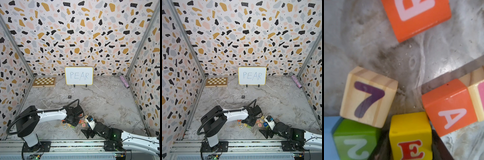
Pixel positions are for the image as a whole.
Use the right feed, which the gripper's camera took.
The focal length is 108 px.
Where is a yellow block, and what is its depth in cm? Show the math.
Pixel: (410, 138)
Opposite edges: (389, 139), (432, 137)
Apparent size = √((432 - 389)² + (139 - 137)²) = 43 px
Real size ≈ 2.9 cm
Distance = focal length · real size / apparent size = 108 · 2.9 / 43 = 7.3 cm
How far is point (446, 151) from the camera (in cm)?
6.9
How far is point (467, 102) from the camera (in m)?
0.07
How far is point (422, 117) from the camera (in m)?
0.08
